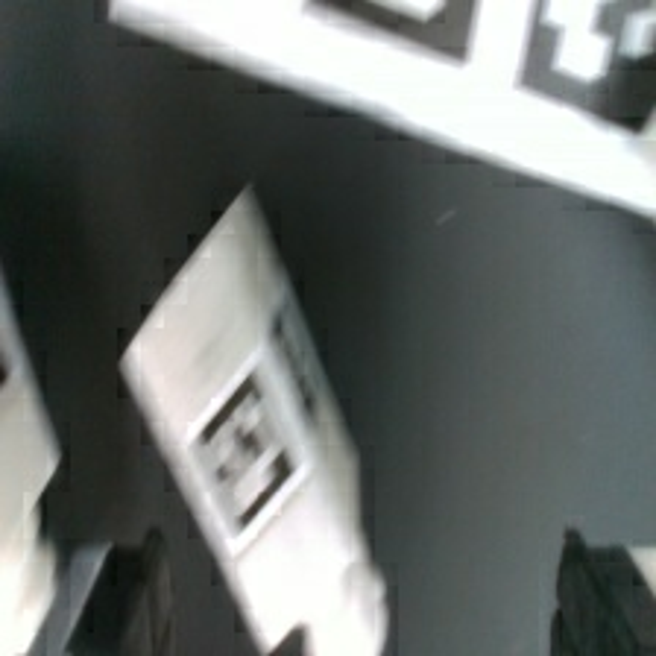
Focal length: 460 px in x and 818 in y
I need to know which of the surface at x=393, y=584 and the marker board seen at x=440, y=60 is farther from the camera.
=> the surface at x=393, y=584
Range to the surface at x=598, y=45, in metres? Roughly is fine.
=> 0.13m
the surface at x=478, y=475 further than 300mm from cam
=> no
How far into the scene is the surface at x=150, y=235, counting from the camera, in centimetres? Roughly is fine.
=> 14cm
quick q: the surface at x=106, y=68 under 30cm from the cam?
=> yes
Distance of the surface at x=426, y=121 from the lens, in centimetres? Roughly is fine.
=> 14cm
